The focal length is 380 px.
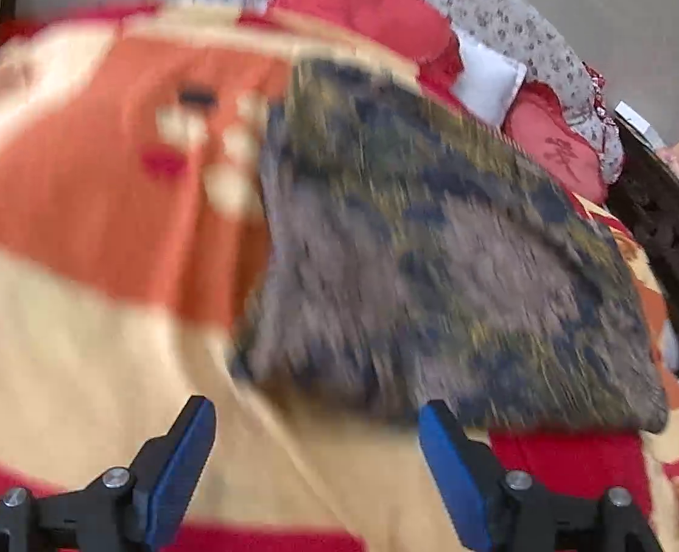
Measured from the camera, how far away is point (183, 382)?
5.68 inches

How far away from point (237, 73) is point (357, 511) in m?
0.321

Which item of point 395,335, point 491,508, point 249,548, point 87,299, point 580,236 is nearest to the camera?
point 491,508

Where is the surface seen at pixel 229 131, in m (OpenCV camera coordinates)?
(-0.075, -0.103, 0.242)

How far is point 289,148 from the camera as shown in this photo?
23.7 centimetres

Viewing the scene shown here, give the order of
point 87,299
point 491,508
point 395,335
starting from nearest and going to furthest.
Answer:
point 491,508, point 87,299, point 395,335

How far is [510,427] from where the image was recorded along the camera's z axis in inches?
7.69

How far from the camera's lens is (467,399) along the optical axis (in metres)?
0.191

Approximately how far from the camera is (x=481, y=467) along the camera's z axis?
78mm

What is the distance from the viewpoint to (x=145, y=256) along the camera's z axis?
0.551 feet

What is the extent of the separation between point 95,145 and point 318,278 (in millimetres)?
162

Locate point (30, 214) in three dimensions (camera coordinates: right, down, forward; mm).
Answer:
(-158, -36, 143)

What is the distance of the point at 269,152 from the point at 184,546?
0.223 m

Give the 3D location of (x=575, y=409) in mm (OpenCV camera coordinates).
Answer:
(180, 96, 229)

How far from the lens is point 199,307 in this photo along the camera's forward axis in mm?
168

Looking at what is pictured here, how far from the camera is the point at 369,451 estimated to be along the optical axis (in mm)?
162

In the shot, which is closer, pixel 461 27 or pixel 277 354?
pixel 277 354

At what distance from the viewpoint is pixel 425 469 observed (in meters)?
0.167

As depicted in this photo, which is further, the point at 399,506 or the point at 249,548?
the point at 399,506

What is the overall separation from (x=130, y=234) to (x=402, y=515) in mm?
193

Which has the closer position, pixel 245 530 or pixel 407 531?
pixel 245 530

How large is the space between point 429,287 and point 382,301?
0.042 metres

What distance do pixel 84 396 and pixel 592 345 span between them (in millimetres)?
373
